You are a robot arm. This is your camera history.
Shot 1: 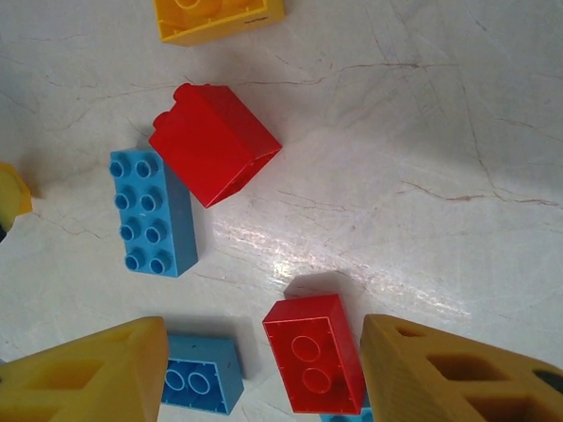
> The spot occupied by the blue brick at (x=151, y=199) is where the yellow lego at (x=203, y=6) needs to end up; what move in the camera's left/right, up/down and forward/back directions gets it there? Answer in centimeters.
3.0 cm to the left, 7.5 cm down and 3.6 cm forward
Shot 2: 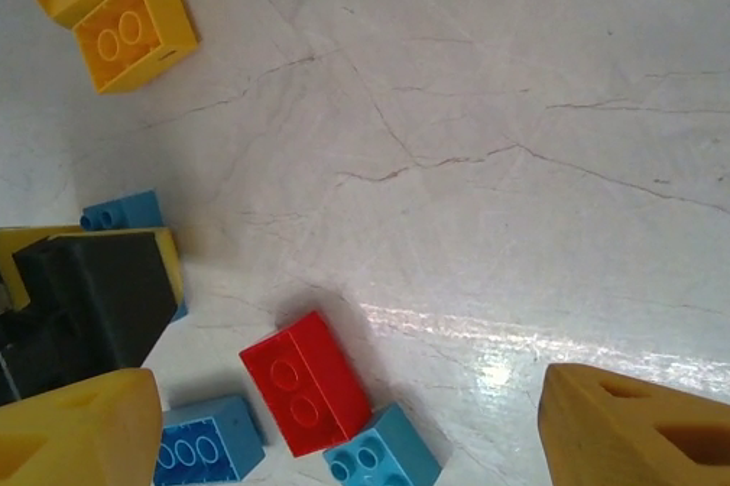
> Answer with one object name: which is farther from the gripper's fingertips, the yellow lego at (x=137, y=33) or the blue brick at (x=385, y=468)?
the yellow lego
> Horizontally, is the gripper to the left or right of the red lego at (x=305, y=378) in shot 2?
right
